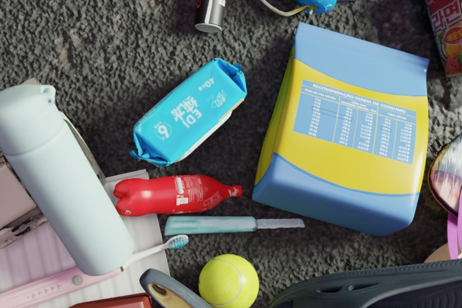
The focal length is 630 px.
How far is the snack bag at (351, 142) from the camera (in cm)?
67.4
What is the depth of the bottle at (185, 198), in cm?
68.6
